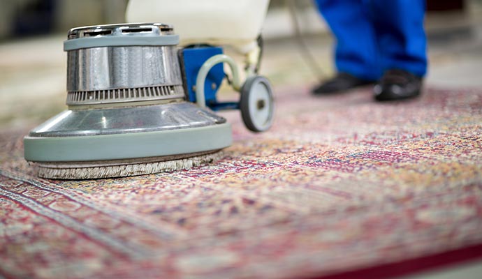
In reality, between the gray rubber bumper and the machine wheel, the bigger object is the gray rubber bumper.
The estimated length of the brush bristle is 0.4 metres.
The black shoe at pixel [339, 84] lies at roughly 3.3 metres from the camera.
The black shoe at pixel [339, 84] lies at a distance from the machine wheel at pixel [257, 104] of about 1.1 metres.
